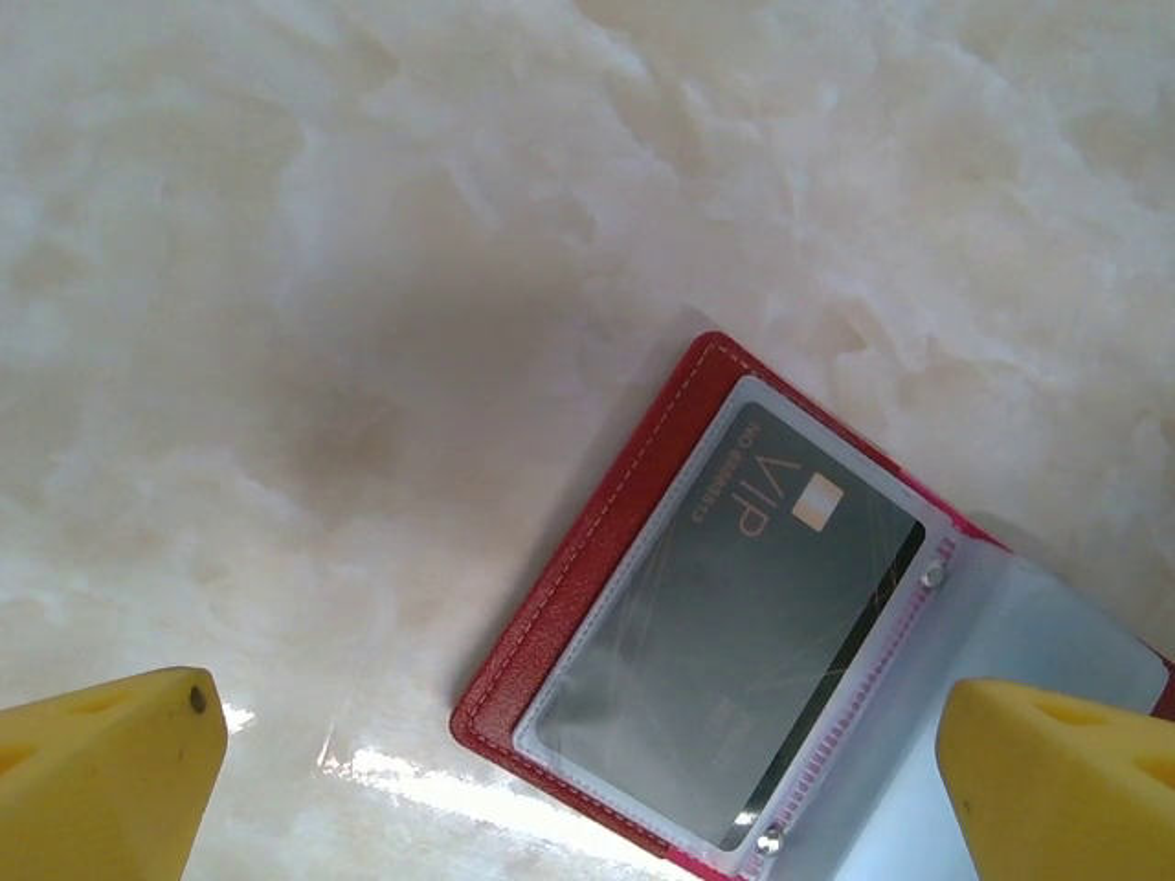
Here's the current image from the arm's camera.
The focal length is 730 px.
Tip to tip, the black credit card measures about 8.6 cm.
